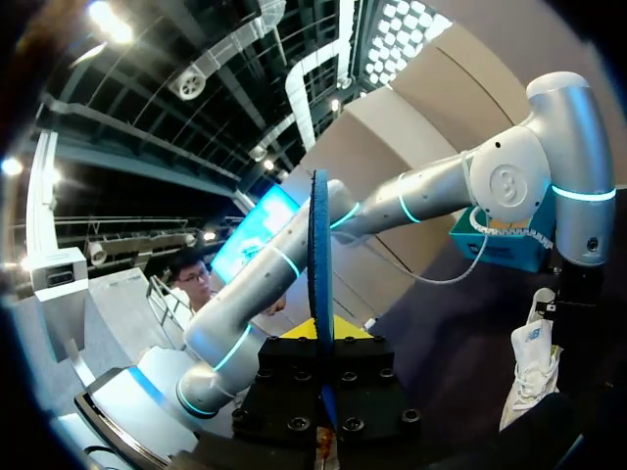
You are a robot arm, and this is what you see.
**Need to know if the spot at pixel (159, 181) is further from the camera than the spot at pixel (379, 288). Return a boolean.**
true

**If I'm looking through this camera, how far away is the spot at pixel (235, 335)? [feet] Leave out the unit.**
1.1

**which one is more distant the spot at pixel (176, 212) or the spot at pixel (328, 117)**
spot at pixel (328, 117)

**Work out how far the spot at pixel (240, 189) is from the camera's viewpoint. [feet] Leave out the unit.**
25.4

**Is distance camera to the spot at pixel (272, 145) smaller than 47 feet? Return a boolean.**
true

**What is the distance between the spot at pixel (240, 189) and the spot at pixel (379, 288), measured point to point? [feet] Leave out the unit.**
24.5

